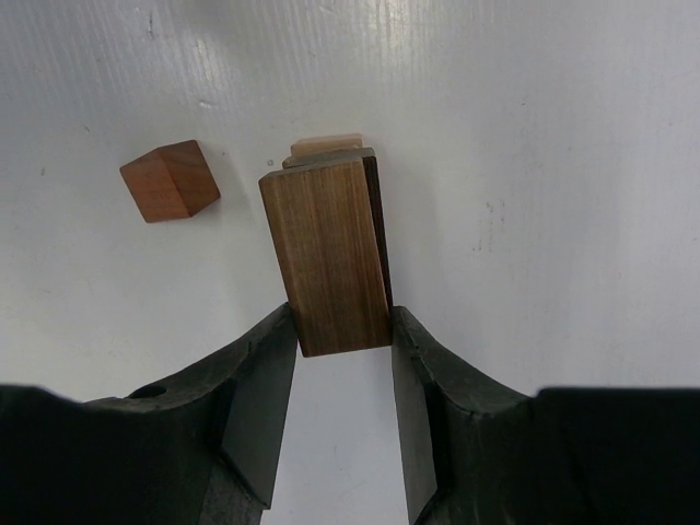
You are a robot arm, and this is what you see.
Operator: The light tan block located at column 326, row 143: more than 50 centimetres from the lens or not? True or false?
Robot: False
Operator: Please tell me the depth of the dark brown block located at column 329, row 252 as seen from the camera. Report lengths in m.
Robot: Around 0.129 metres
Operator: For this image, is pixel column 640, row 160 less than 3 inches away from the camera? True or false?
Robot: False
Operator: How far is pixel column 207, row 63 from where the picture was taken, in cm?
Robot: Around 19.1 centimetres
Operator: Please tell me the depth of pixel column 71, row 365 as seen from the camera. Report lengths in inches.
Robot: Around 9.8 inches
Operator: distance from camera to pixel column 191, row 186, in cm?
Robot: Around 18.4 centimetres
